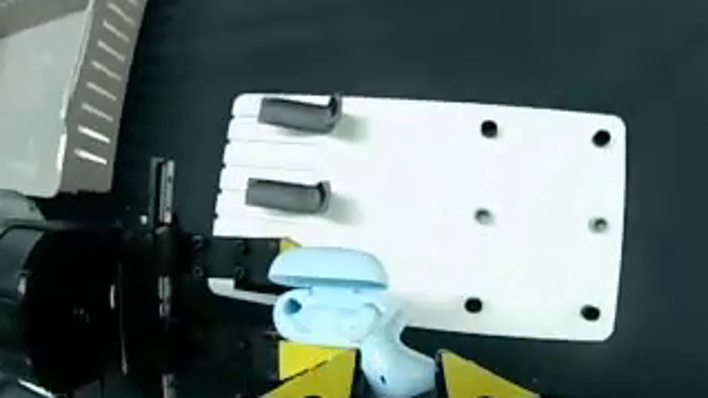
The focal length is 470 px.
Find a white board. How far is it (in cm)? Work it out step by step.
Location: (507, 221)
Edges: (411, 323), (430, 102)
Span in pixels = √((430 − 411)² + (323 − 102)²) = 222 px
Actual span ≈ 15.6 cm
Distance from the camera = focal length × actual span / span in pixels = 470 × 15.6 / 222 = 33.0 cm
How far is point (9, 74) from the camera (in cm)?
44.1
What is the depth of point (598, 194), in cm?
30.3
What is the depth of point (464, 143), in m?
0.324
